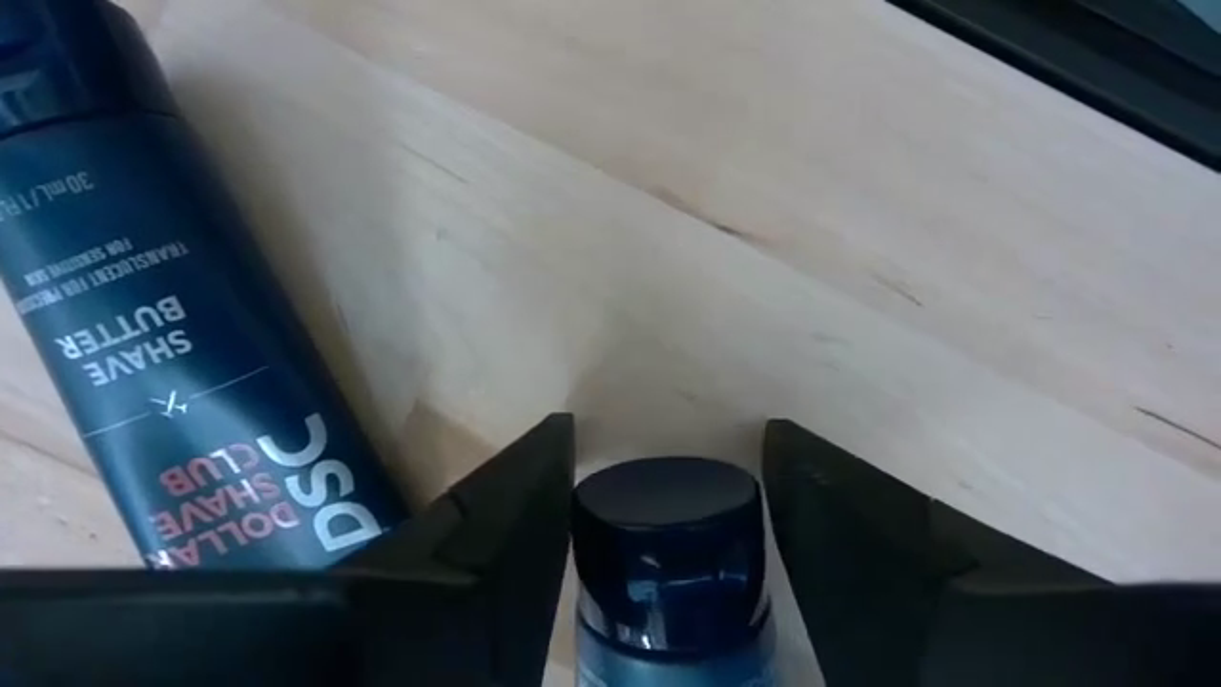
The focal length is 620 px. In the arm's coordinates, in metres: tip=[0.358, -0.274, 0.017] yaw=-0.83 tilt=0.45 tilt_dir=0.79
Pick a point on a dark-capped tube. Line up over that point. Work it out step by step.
Dark-capped tube: pixel (666, 562)
Going straight down, the gripper lands at: (671, 456)
Error right in the image ≈ -0.002 m
Error up in the image ≈ -0.011 m
Image right, in the arm's axes = (cos(yaw), sin(yaw)) = (cos(-0.83), sin(-0.83)) = (0.675, -0.738)
Image up, in the arm's axes = (-sin(yaw), cos(yaw)) = (0.738, 0.675)
Move = error right × image right + error up × image up = -0.002 × (0.675, -0.738) + (-0.011) × (0.738, 0.675) = (-0.009, -0.006) m
Target = tip + move = (0.358, -0.274) + (-0.009, -0.006) = (0.349, -0.280) m
Distance to move = √((-0.009)² + (-0.006)²) = 0.011 m
Lined up before the move (within 0.02 m)? 0.011 < 0.02, so yes
